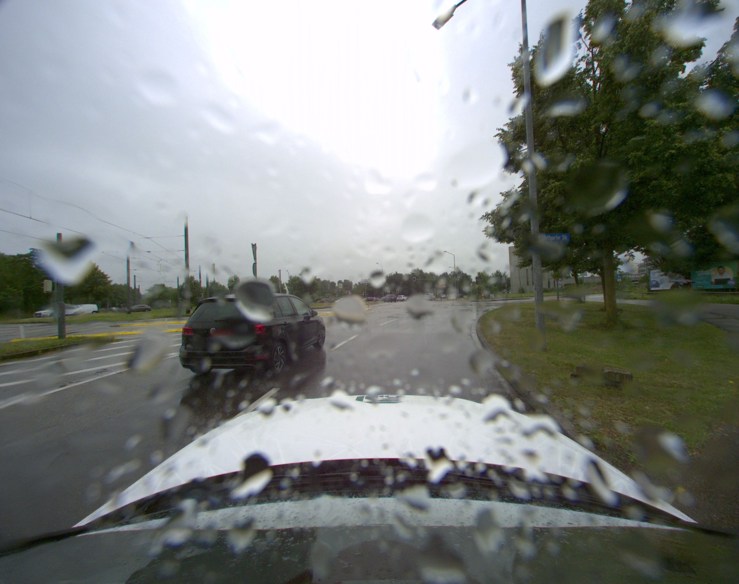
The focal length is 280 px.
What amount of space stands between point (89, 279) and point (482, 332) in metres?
77.5

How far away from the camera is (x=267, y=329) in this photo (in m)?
4.66

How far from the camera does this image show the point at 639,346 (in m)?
6.69

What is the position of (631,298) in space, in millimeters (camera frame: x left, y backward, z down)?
(-27316, -29354, 807)

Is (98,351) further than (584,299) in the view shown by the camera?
No

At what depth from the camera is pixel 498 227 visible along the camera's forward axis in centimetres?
1219

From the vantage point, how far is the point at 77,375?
212 inches

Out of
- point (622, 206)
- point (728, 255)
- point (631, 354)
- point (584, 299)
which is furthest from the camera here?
point (728, 255)

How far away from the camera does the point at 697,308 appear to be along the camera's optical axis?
1552cm

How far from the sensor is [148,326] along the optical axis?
51.7ft

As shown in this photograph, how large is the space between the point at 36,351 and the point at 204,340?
6.92 meters

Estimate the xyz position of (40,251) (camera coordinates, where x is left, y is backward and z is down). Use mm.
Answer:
(67108, -55605, -7700)

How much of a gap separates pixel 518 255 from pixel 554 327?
27.7ft

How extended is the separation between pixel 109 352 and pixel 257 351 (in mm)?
6278

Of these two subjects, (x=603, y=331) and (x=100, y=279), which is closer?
(x=603, y=331)

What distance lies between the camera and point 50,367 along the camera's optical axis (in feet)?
20.2

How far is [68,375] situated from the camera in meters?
5.55

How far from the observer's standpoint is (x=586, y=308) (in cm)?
1951

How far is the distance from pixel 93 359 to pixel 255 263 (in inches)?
240

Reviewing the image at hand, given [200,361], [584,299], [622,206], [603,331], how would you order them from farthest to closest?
[584,299], [603,331], [622,206], [200,361]

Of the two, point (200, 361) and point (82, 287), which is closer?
point (200, 361)

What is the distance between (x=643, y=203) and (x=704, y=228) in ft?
115

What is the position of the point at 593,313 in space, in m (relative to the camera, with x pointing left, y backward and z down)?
(-12.51, -15.83, 1.29)
